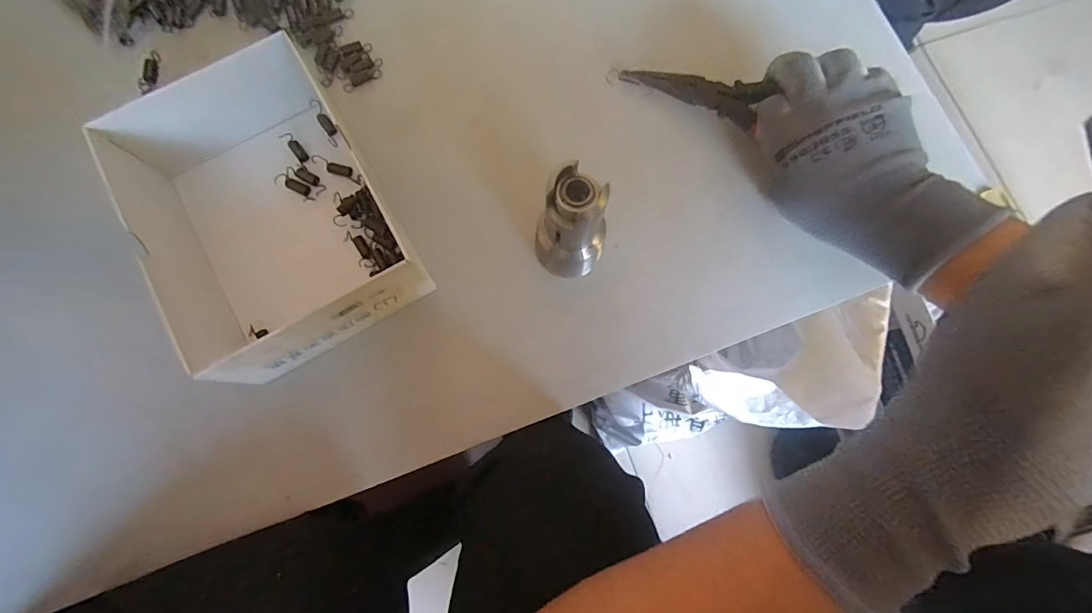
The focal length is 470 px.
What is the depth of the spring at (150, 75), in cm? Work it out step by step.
Endpoints: (154, 51), (145, 94)
Physical size ≈ 3.3 cm
Apparent size = sqrt((154 - 145)^2 + (94 - 51)^2) = 44 px
Distance from the camera = focal length * physical size / apparent size = 470 * 3.3 / 44 = 35.2 cm
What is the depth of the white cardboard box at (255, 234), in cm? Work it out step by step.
Endpoints: (184, 76), (323, 352)
Physical size ≈ 19.9 cm
Apparent size = sqrt((323 - 184)^2 + (352 - 76)^2) = 309 px
Distance from the camera = focal length * physical size / apparent size = 470 * 19.9 / 309 = 30.3 cm
